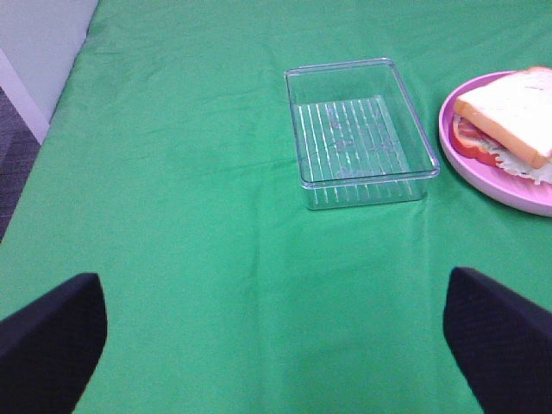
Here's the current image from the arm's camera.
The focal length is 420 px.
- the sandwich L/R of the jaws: right
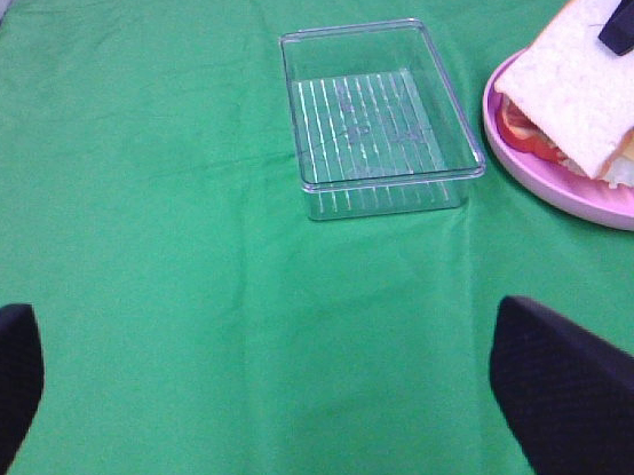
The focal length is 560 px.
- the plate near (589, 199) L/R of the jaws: right
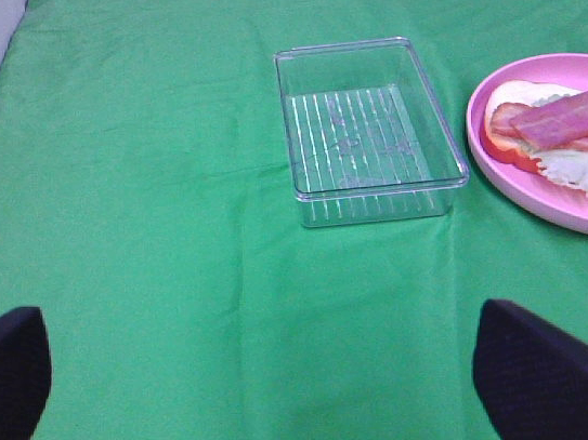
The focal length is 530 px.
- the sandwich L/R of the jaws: right
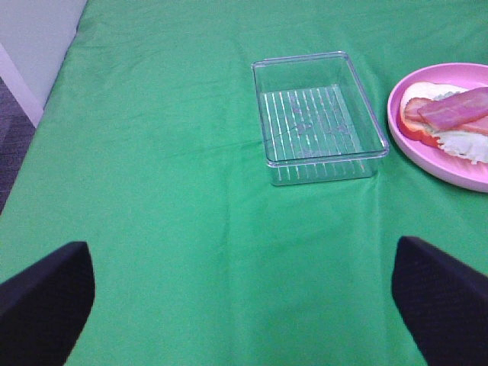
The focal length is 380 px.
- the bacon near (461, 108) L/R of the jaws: right
